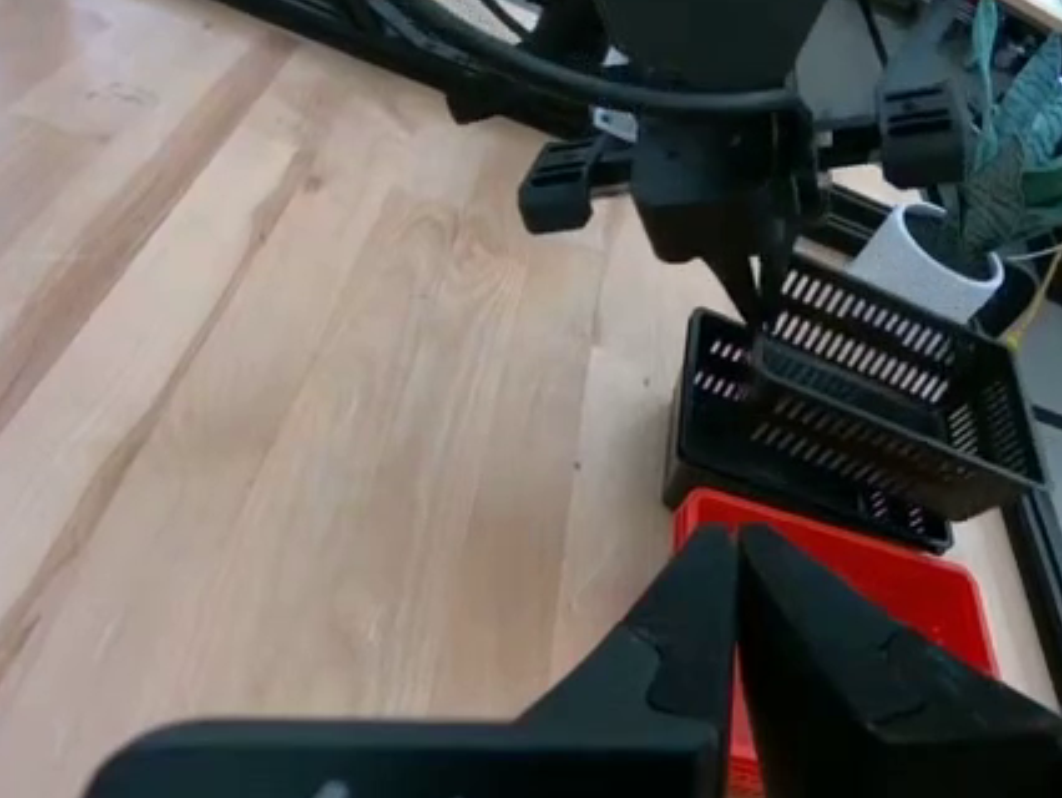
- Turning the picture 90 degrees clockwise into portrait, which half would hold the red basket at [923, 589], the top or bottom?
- Bottom.
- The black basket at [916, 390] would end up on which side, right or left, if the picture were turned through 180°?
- Left.
